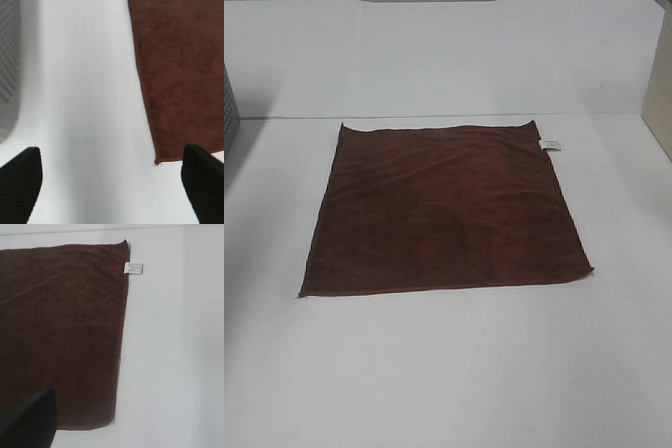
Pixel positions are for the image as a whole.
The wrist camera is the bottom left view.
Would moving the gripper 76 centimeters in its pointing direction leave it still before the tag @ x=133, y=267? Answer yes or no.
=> no
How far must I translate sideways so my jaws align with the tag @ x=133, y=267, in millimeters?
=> left 13 millimeters
